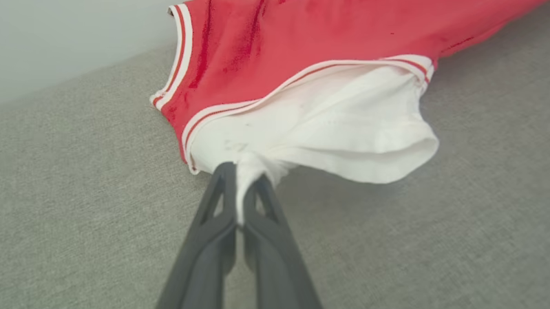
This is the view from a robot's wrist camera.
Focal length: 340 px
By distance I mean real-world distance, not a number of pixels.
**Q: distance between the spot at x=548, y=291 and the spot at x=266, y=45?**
approx 24.4 cm

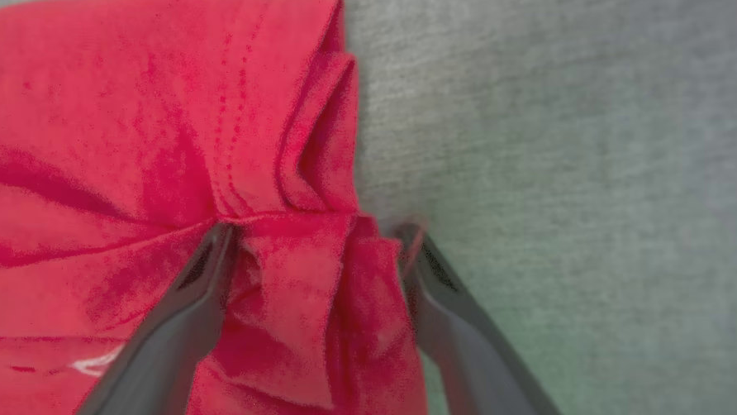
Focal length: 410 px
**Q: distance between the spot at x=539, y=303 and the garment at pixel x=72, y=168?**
approx 11.6 cm

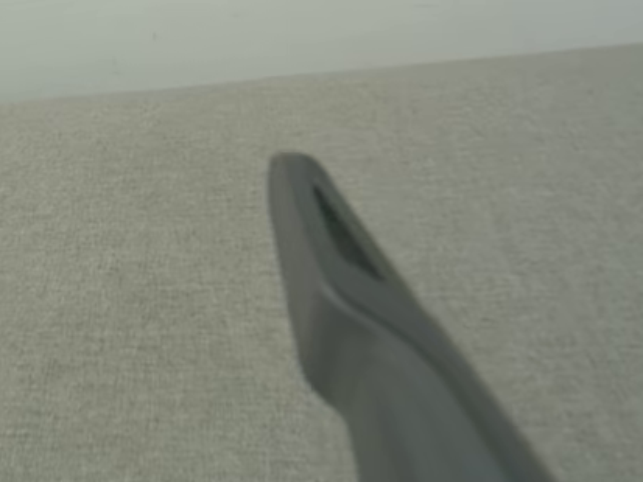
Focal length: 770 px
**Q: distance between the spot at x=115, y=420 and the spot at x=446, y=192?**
approx 17.4 cm

